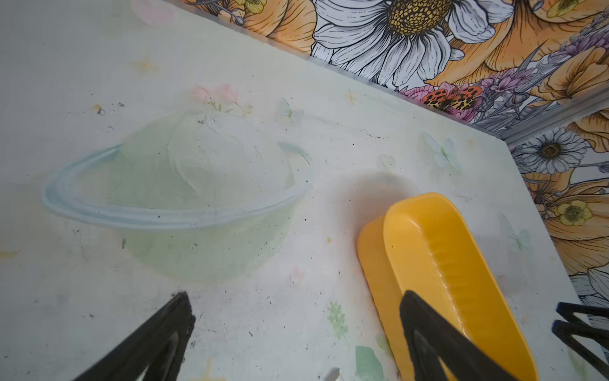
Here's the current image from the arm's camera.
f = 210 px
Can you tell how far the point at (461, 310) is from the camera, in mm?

Roughly 314mm

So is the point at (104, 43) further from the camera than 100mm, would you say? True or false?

True

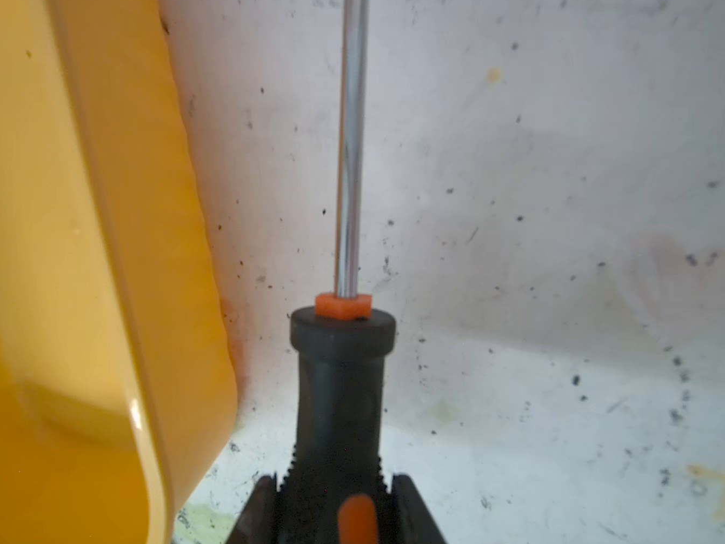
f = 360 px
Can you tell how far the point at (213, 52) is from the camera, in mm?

Roughly 137mm

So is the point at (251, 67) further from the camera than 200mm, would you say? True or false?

False

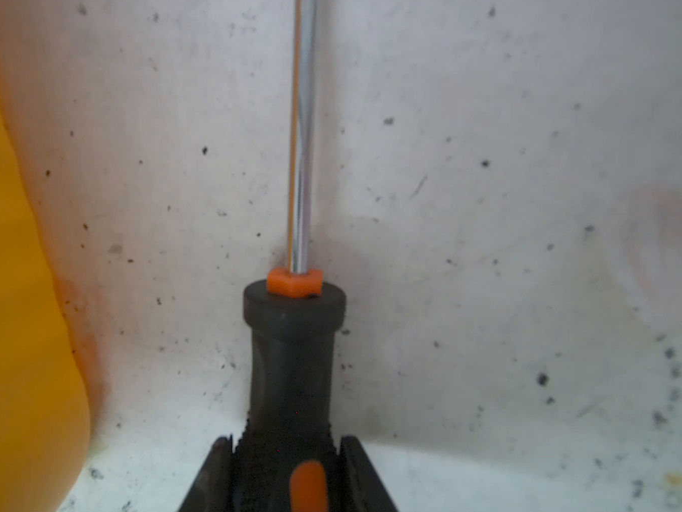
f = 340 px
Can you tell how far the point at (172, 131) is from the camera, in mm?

Roughly 84mm

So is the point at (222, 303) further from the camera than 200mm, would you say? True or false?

False

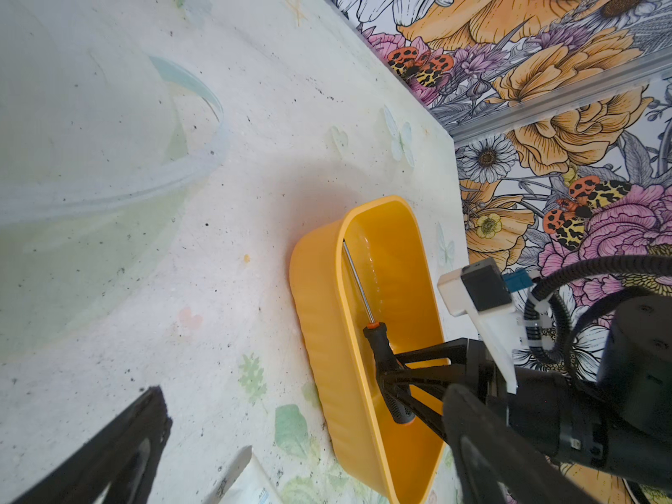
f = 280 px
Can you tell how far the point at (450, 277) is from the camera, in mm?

Roughly 253mm

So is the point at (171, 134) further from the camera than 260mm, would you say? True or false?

False

